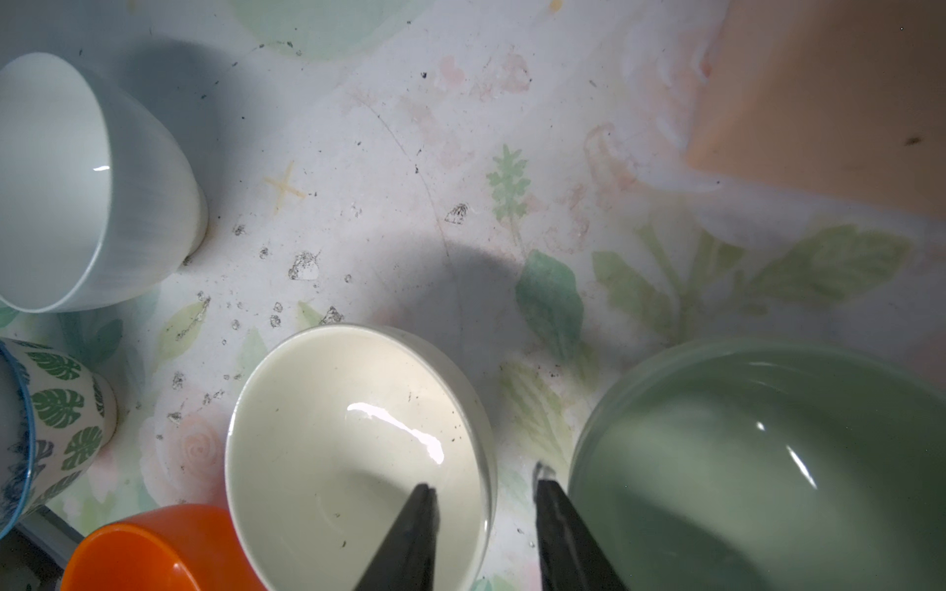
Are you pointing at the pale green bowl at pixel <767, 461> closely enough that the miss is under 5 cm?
No.

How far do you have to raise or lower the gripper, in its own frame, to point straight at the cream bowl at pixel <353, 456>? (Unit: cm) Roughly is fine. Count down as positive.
7

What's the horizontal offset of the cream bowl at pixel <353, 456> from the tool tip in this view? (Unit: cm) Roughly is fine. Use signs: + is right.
-7

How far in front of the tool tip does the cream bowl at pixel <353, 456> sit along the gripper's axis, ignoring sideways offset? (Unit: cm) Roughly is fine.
7

